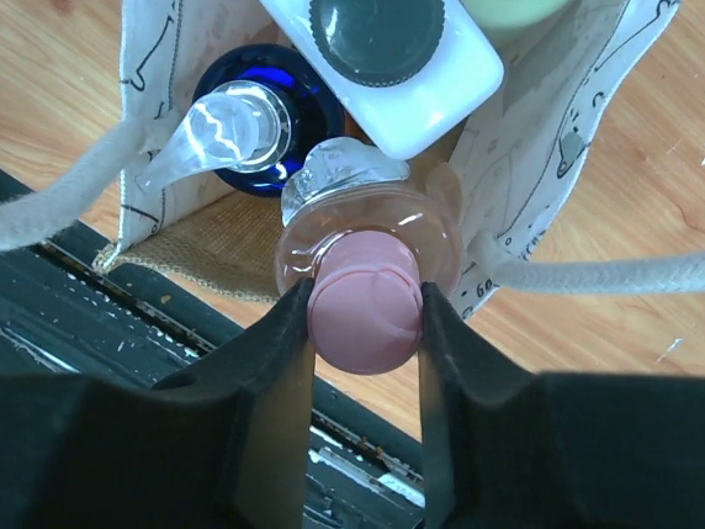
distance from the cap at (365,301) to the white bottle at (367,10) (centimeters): 7.3
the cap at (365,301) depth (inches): 4.8
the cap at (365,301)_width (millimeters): 29
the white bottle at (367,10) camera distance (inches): 4.8
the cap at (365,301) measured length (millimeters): 41
